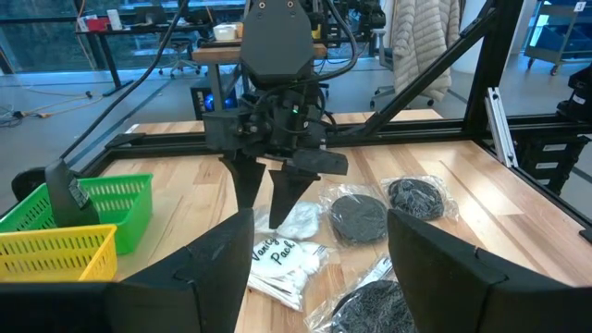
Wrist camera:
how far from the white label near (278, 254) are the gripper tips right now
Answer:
About 23.3 cm.
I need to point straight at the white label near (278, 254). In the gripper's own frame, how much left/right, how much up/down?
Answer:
Left by 3.2 cm, down by 14.5 cm.
